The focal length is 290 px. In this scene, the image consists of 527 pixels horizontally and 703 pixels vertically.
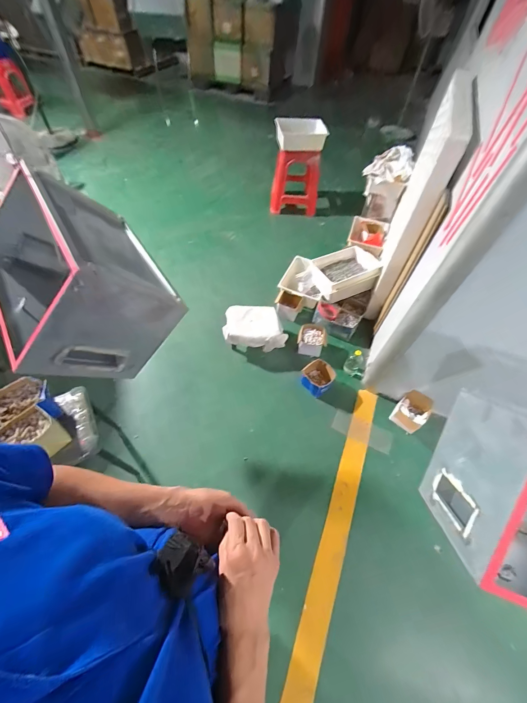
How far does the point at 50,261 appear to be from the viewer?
1000 millimetres

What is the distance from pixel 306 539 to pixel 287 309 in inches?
47.93

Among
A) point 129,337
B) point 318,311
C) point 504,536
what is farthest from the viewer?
point 318,311

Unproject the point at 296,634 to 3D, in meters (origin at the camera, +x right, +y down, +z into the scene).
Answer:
(0.115, 0.984, 1.010)

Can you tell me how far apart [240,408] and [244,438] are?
0.159 m

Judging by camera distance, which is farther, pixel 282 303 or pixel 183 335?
pixel 282 303

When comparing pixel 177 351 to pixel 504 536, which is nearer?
pixel 504 536

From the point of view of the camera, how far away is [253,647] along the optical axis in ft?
1.010

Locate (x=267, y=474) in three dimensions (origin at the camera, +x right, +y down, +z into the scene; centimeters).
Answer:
(1.9, 54.4, 128.8)

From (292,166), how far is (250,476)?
2270mm

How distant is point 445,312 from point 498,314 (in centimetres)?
18.1

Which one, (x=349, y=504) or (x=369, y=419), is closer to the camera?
(x=349, y=504)

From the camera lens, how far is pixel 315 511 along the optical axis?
4.113ft

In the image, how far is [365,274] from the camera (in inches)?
67.31

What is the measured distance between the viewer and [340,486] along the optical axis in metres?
1.335

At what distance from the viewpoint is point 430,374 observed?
4.524 feet

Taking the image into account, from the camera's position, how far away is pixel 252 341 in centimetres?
156.9

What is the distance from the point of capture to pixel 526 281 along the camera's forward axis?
105.1 cm

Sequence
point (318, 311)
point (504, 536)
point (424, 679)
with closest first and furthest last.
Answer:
point (504, 536), point (424, 679), point (318, 311)

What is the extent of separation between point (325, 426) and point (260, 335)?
0.579 metres

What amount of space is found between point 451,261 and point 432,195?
0.489 m

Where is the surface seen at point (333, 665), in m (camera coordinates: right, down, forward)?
(0.279, 1.256, 1.163)

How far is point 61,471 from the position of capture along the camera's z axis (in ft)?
1.243
